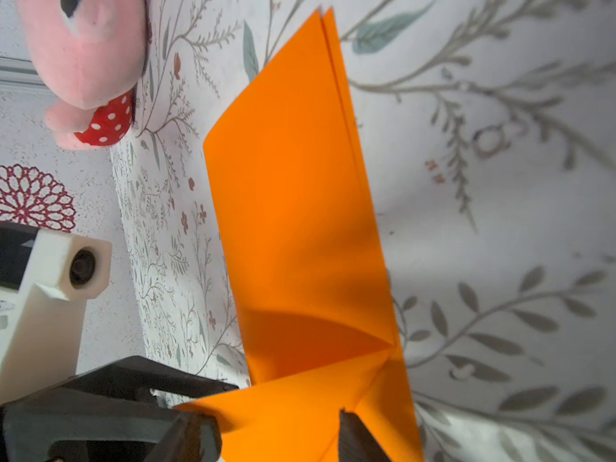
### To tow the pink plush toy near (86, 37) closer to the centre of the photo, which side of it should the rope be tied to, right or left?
right

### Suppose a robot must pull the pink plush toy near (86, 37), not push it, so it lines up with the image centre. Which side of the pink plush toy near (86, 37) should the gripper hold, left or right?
right

